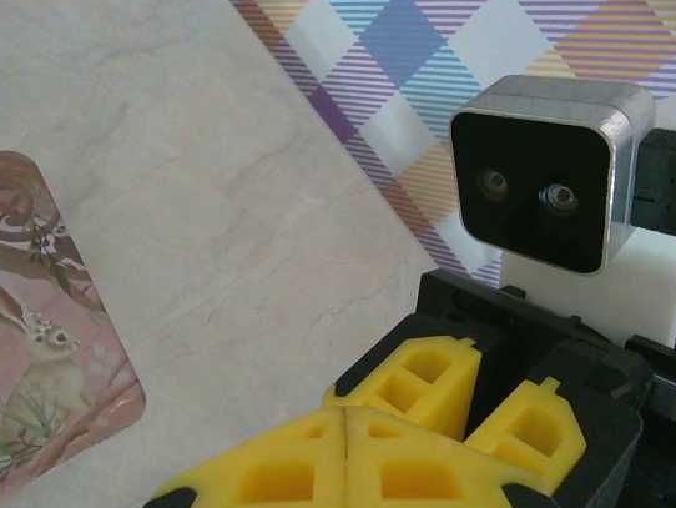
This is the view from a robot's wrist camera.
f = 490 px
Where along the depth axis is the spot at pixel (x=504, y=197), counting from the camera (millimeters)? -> Estimated at 131 mm.
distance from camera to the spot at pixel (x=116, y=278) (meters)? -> Estimated at 0.382 m.
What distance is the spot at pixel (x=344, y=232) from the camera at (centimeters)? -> Maybe 56.7 cm.
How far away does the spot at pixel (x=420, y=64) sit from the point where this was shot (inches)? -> 24.4 in or so.
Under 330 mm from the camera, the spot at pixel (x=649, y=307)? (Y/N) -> Y.
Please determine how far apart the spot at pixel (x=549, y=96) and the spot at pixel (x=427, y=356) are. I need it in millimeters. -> Just about 72 mm.
